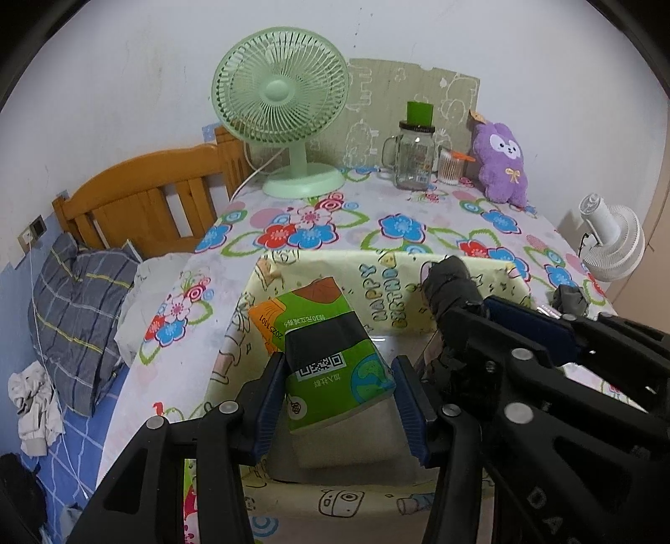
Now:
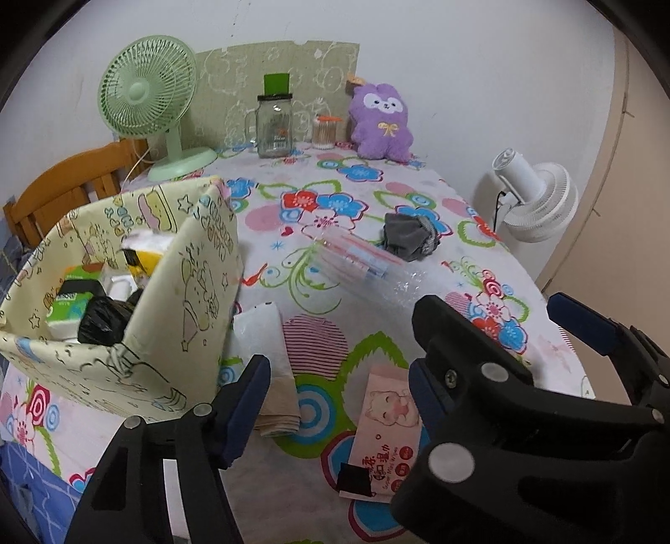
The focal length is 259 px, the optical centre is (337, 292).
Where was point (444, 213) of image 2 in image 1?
[572, 271]
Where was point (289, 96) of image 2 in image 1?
[432, 130]
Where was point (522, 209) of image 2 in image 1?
[600, 249]
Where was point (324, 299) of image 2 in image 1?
hidden
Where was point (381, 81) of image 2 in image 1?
[496, 120]
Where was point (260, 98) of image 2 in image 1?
[402, 126]
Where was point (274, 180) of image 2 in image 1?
[435, 223]
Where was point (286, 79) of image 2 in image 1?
[430, 111]
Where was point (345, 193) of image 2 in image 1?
[505, 247]
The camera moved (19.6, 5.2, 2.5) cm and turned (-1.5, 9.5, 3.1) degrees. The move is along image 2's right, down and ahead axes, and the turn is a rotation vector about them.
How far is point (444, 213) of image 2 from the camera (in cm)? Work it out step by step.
Match in image 1: (572, 271)
Lens distortion: too large to triangulate
Depth ≈ 35.1 cm
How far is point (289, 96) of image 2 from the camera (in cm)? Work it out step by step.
Match in image 1: (432, 130)
Lens distortion: too large to triangulate
Depth ≈ 39.4 cm
